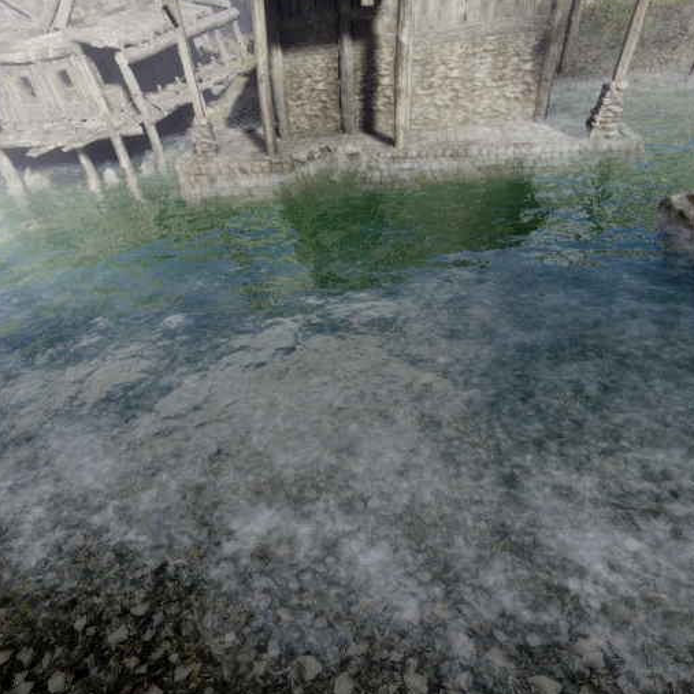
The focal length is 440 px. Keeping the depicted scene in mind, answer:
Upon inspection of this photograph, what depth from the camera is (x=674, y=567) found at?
5443 mm

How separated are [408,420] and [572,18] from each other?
20717 millimetres

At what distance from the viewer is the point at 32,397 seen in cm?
941

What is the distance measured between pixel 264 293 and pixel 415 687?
984 centimetres

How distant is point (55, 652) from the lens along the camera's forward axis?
15.3 ft

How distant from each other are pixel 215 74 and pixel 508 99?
634 inches

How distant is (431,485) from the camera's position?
22.0ft

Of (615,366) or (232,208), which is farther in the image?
(232,208)

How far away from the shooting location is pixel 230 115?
23.9m

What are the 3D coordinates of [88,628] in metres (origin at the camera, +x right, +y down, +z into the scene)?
(-3.17, 3.46, 4.88)

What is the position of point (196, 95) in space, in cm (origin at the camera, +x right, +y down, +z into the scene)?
(-548, -899, 1620)

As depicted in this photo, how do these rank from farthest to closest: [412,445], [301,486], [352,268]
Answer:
[352,268], [412,445], [301,486]

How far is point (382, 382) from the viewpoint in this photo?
8910 millimetres

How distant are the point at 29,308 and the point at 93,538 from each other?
9.85 m

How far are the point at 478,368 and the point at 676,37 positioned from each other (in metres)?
22.2

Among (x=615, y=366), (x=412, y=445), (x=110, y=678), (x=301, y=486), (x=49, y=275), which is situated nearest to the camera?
(x=110, y=678)

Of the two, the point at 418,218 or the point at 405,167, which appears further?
the point at 405,167

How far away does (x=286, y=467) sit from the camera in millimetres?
7197

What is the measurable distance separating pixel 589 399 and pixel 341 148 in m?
12.9

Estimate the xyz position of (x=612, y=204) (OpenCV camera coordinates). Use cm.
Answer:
(783, -415, 1404)

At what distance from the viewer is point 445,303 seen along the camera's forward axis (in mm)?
10972

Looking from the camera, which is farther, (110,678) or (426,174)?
(426,174)

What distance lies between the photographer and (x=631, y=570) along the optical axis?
544 centimetres
